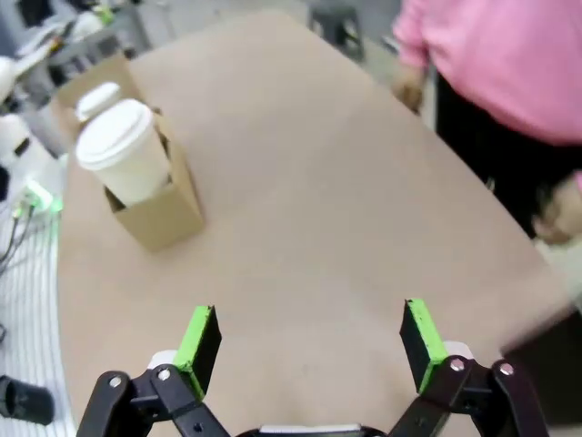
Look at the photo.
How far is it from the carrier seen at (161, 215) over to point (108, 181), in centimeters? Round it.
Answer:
about 8 centimeters
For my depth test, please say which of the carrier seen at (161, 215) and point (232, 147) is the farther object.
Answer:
point (232, 147)
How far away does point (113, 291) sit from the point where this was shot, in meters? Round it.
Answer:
about 0.39 meters
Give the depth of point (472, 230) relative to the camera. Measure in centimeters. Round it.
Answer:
about 36 centimeters
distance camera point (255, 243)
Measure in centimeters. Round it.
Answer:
about 39 centimeters
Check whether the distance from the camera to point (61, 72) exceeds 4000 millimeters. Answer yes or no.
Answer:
no
